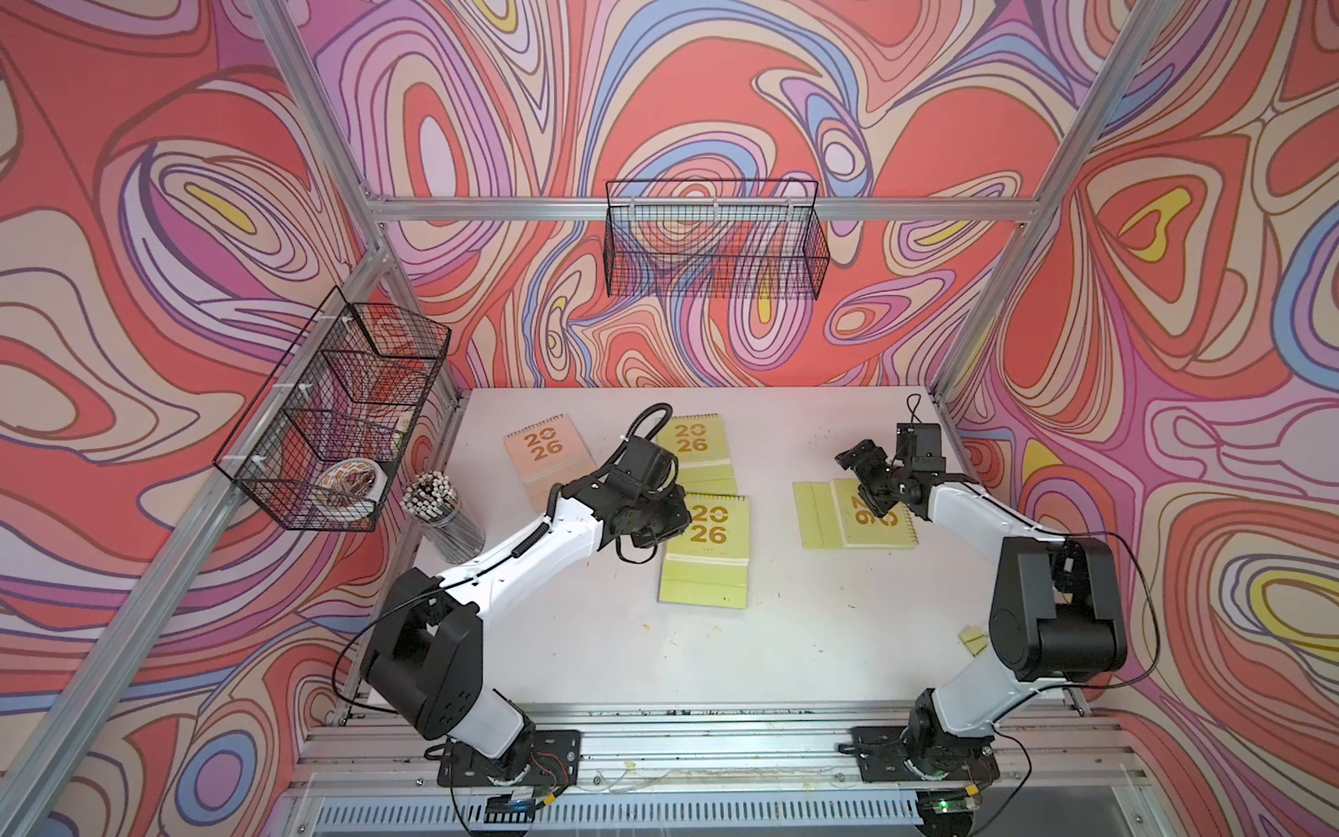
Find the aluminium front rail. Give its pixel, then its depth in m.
(646, 771), 0.742 m
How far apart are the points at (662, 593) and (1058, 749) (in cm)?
64.2
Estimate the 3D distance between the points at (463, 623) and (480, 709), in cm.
17.5
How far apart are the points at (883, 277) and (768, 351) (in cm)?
28.1
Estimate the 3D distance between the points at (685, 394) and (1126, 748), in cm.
99.9
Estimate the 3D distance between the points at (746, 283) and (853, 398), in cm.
40.5
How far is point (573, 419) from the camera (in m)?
1.169
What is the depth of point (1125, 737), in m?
0.766
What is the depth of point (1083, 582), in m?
0.506
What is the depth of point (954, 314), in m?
1.107
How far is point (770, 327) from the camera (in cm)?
114.0
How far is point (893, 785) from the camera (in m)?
0.730
